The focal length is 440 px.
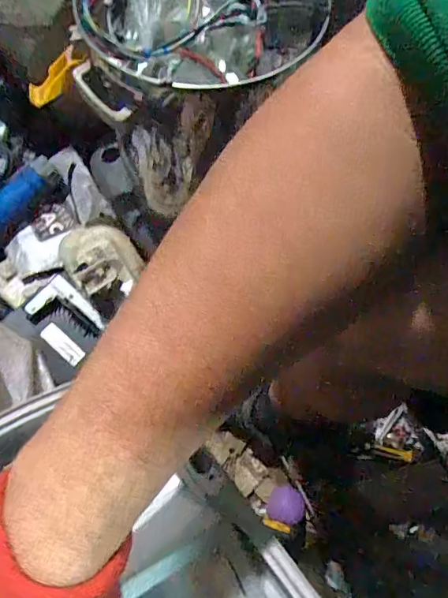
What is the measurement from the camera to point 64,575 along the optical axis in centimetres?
17.6

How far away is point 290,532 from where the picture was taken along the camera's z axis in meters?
0.599

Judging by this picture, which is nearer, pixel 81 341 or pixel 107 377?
pixel 107 377

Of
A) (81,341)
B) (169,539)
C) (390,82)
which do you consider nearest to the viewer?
(390,82)

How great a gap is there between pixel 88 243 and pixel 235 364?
24.68 inches

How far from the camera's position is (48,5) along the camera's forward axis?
584 millimetres

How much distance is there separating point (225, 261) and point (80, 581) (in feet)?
0.463

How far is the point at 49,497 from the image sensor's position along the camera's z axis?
17.5cm

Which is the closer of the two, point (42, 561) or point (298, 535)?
point (42, 561)

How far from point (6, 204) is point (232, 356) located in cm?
71.8

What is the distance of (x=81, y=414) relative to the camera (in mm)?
182

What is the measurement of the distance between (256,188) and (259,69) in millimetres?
495

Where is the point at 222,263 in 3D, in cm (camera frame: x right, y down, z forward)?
(0.0, -1.4, 17.7)

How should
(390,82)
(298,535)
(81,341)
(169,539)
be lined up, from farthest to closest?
1. (81,341)
2. (298,535)
3. (169,539)
4. (390,82)

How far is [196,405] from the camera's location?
0.183 m

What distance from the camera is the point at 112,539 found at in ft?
0.592

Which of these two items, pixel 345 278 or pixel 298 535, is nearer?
pixel 345 278

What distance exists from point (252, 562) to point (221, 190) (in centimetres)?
24.3

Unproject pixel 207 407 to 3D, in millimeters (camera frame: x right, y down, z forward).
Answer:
(-7, 46, 186)

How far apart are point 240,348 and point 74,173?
0.712m

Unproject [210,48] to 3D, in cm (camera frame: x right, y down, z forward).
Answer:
(-1.6, -29.2, 51.7)

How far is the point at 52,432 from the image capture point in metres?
0.187

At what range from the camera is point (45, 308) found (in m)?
0.723
